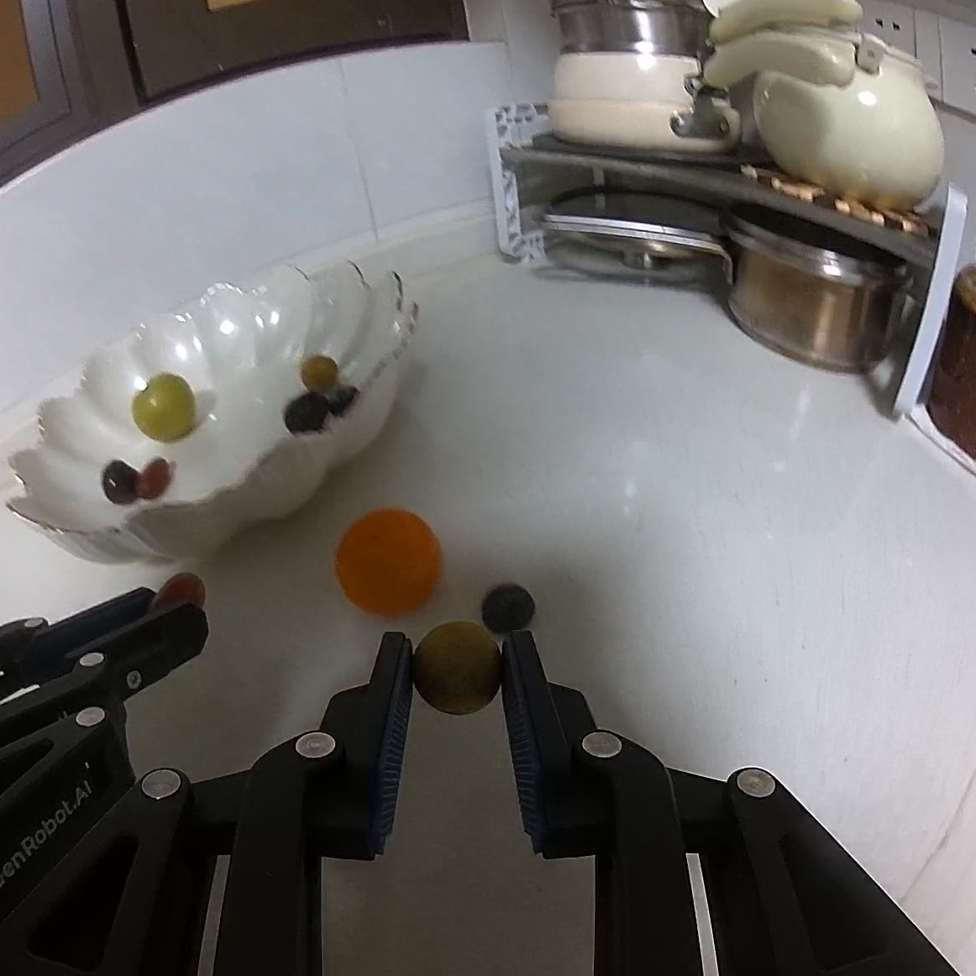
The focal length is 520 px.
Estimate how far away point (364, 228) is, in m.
0.449
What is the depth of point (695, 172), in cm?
28.0
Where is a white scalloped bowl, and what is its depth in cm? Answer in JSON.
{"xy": [240, 344], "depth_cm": 38.2}
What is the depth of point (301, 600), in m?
0.234
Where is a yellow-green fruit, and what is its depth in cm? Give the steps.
Location: (455, 663)
Opposite edges: (456, 621), (456, 714)
Size in the image = 714 − 621 = 93 px
Real size ≈ 2.2 cm
Depth = focal length × real size / size in the image = 520 × 2.2 / 93 = 12.3 cm
